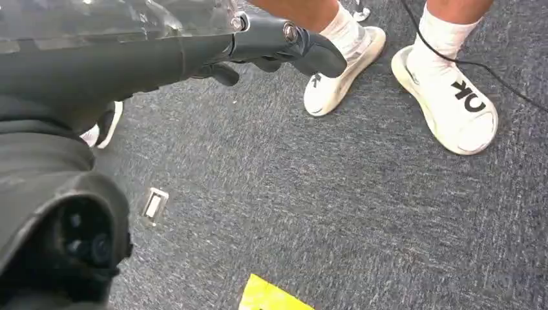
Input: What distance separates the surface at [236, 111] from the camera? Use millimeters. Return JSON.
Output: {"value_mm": 944}
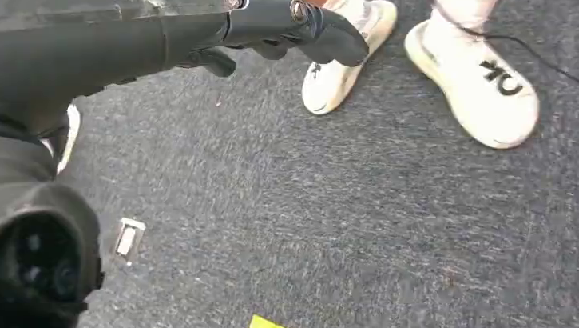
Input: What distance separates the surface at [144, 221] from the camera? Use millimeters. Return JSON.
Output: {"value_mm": 958}
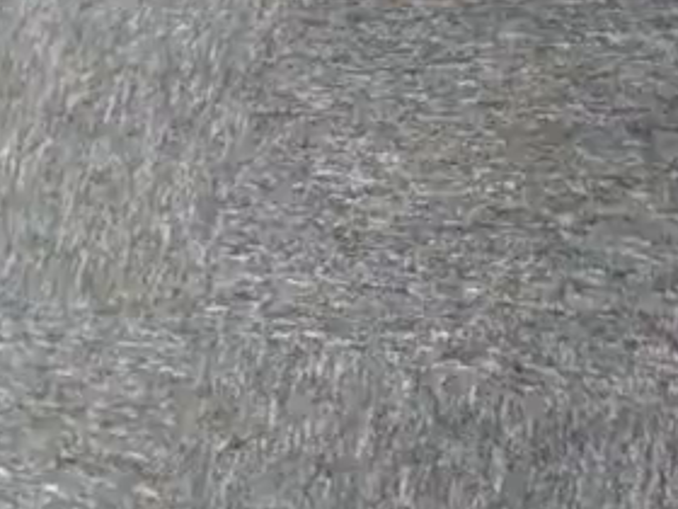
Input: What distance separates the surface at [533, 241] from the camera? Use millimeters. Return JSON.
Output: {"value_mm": 675}
